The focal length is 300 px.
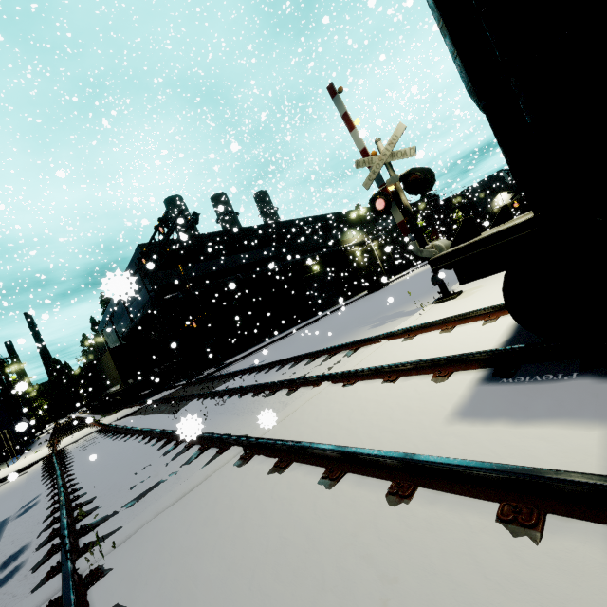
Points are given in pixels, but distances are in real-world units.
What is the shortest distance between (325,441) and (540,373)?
230cm

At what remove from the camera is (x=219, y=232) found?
2781 centimetres

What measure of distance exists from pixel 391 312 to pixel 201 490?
1092cm

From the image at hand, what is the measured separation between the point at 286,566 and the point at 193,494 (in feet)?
6.84

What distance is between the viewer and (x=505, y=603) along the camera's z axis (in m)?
1.31

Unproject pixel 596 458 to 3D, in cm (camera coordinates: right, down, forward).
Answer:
(175, 93, 181)

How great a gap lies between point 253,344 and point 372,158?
2076cm

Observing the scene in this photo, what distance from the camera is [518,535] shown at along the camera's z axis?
5.16 ft

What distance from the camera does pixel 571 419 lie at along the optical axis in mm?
2193

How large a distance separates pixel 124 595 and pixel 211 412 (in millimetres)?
6627

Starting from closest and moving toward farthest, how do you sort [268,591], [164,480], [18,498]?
[268,591]
[164,480]
[18,498]

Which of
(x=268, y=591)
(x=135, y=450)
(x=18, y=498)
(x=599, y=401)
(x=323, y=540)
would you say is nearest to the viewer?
(x=268, y=591)

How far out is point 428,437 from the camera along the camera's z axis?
2.73 m

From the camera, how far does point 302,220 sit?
35.1 meters

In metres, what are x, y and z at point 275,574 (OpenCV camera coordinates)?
(-0.18, 1.77, 1.99)

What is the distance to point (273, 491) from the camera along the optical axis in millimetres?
2938

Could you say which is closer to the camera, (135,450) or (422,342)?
(422,342)

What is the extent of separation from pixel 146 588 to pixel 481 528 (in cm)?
253

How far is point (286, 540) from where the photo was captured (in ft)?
7.41

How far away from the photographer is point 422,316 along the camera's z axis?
809cm

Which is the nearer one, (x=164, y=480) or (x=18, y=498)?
(x=164, y=480)

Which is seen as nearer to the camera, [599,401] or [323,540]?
[323,540]

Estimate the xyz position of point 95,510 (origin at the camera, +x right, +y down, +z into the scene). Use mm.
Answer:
(-3189, 3174, 4648)
